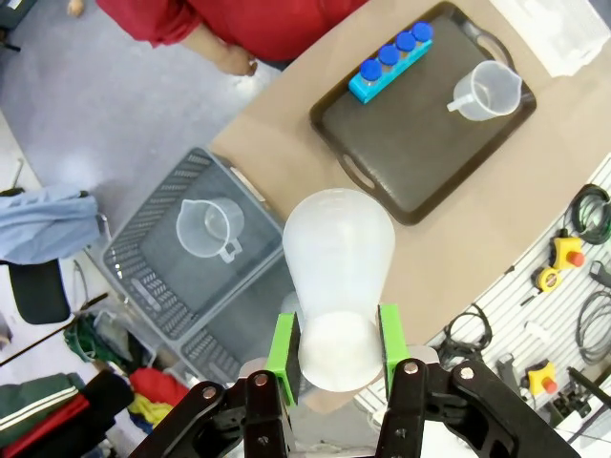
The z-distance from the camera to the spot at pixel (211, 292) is 0.693 m.
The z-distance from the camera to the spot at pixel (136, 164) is 1.600 m.
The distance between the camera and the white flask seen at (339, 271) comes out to 0.173 m.
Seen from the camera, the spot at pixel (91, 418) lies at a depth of 1.082 m.
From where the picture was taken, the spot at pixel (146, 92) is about 1.532 m away.
